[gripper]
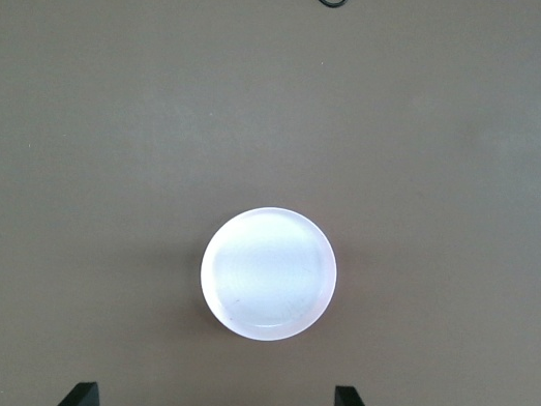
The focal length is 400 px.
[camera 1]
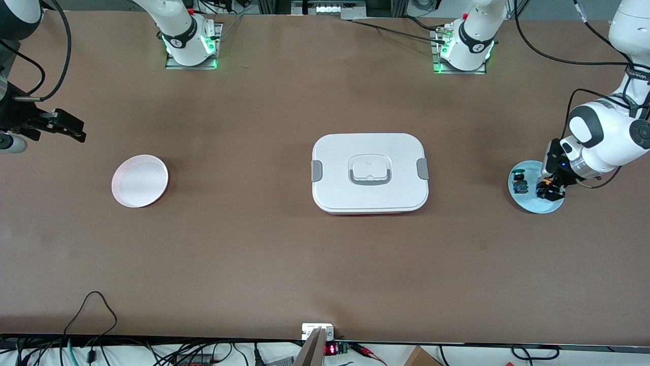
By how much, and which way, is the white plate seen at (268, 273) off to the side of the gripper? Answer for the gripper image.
Right 4.5cm
